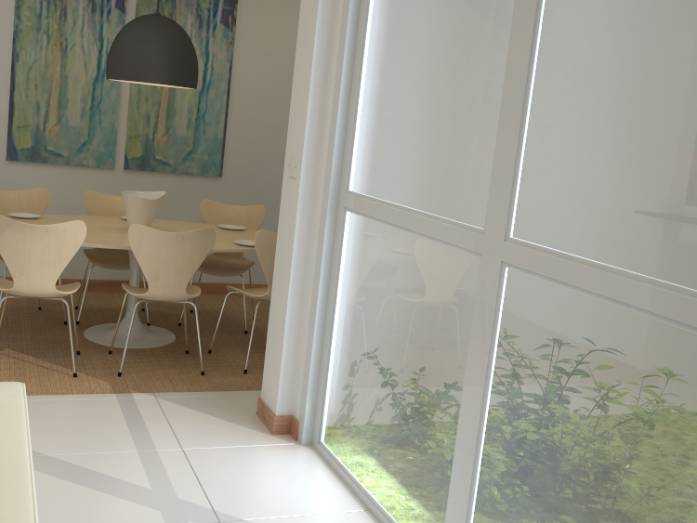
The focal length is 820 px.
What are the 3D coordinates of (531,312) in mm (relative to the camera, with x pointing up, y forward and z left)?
(-154, 2532, -553)

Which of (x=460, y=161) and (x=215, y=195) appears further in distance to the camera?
(x=215, y=195)

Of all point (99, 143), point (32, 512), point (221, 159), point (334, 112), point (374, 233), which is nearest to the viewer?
point (32, 512)

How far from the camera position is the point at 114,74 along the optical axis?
5092mm

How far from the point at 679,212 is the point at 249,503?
84.6 inches

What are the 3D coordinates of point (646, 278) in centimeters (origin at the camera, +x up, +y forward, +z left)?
(-4, 210, -75)

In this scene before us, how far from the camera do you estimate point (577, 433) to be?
2324 mm

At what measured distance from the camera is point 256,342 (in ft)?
19.1

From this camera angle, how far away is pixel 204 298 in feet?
22.8

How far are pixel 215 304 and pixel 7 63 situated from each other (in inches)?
97.9

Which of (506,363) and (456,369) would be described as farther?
(456,369)

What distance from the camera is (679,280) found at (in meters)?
2.01

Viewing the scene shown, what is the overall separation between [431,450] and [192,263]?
2.25 m

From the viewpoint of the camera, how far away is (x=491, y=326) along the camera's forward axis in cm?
270

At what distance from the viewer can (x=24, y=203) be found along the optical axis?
18.9 ft

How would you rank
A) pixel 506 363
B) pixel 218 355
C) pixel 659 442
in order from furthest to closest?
pixel 218 355 > pixel 506 363 > pixel 659 442

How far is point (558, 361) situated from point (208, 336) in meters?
3.77

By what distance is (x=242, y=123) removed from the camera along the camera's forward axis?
22.9 feet

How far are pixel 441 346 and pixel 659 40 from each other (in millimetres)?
1336

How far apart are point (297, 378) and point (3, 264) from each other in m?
3.42

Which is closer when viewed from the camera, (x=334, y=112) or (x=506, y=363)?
(x=506, y=363)

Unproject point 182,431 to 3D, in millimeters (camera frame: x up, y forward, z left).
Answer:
(-837, 4054, 818)

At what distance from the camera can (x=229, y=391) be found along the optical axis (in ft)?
15.4
